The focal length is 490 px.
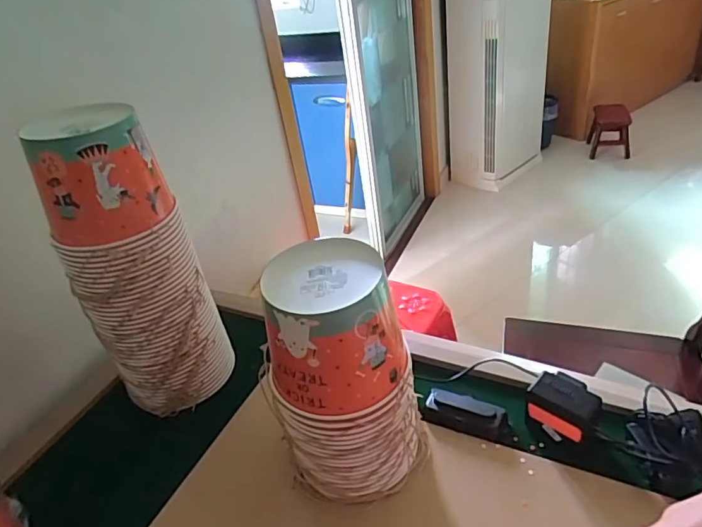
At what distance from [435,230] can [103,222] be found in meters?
1.911

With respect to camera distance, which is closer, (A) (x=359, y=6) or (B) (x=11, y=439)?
(B) (x=11, y=439)

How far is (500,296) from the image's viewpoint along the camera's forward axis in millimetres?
2163

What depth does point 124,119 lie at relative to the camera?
1.892 ft

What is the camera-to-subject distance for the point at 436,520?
1.905 feet

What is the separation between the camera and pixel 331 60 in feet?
8.764

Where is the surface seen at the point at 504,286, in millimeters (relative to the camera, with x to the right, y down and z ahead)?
(684, 100, 2202)

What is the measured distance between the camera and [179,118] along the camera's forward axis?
3.751ft

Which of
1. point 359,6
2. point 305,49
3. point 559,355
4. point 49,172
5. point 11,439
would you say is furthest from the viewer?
point 305,49

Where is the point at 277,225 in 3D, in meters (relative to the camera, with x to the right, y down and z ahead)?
(-0.201, -0.103, 1.336)

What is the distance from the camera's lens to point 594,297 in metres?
2.220

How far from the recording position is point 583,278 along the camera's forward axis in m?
2.267

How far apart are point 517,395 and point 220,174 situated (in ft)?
2.746

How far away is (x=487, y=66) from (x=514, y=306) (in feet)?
3.977

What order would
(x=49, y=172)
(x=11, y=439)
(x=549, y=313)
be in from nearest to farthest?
(x=49, y=172) < (x=11, y=439) < (x=549, y=313)

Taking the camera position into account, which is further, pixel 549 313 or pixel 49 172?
pixel 549 313

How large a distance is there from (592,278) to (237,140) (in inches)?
69.85

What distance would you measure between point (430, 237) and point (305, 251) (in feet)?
5.958

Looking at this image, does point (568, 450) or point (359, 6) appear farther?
point (359, 6)

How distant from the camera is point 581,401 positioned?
0.609 m

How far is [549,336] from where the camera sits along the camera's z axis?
1.231 m

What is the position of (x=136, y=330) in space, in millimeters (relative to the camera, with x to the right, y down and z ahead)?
(-292, 90, 674)

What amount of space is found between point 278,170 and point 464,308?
3.628ft
